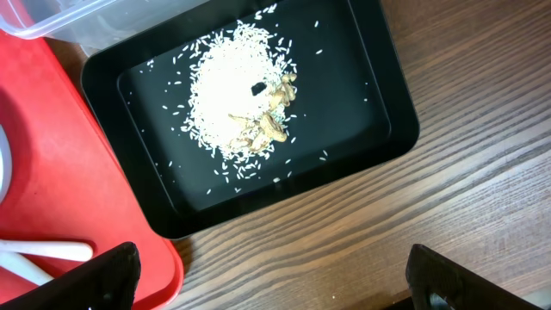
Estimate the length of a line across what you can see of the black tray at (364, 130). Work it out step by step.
Real span ≈ 27.0 cm
Opposite edges: (113, 150), (393, 45)
Span in pixels = sqrt((393 - 113)^2 + (150 - 45)^2) = 299 px
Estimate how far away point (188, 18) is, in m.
0.246
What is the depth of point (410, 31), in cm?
27.1
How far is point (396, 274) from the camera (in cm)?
31.2
